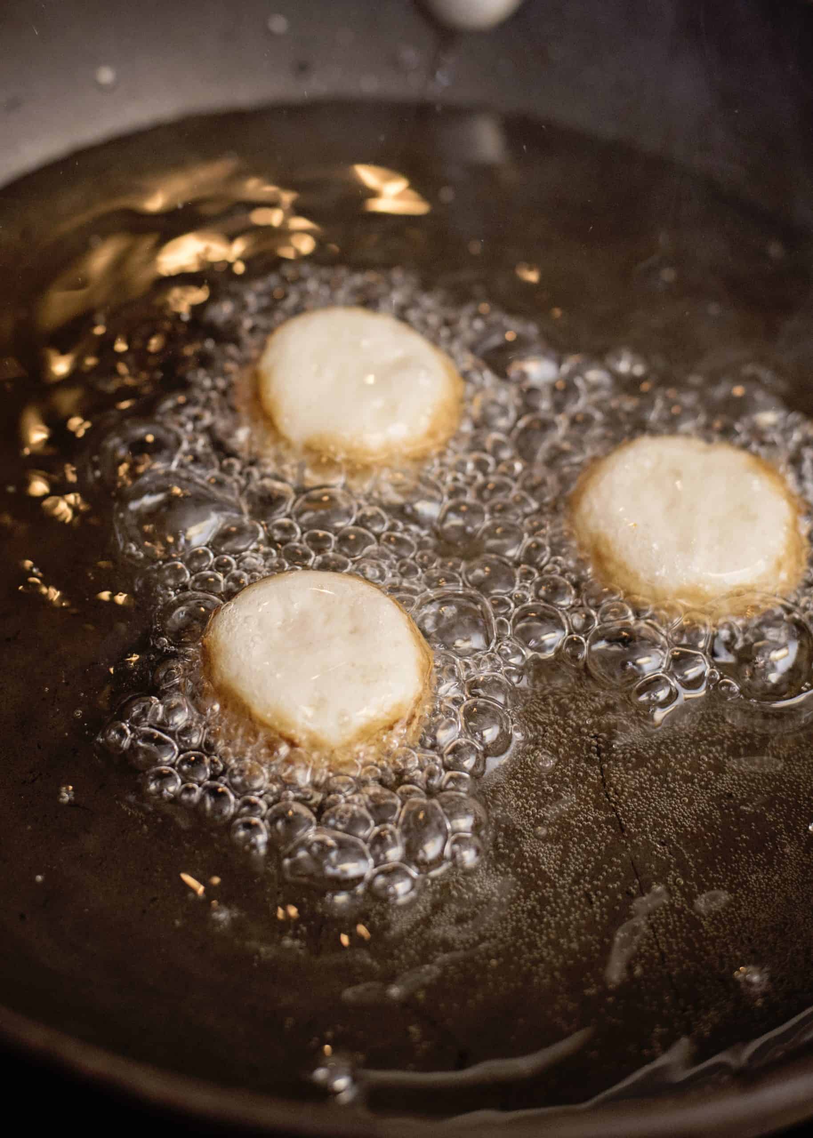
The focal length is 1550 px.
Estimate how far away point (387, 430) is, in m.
0.38
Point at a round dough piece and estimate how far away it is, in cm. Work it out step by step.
Position in the image: (689, 521)
Edges: (573, 501), (805, 542)
Apparent span = √((805 − 573)² + (542 − 501)²) = 236 px
Physical span ≈ 5.5 cm
Distance = focal length × physical span ÷ apparent span = 1550 × 5.5 ÷ 236 = 36.1 cm
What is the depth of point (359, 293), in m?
0.42
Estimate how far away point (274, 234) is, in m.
0.43
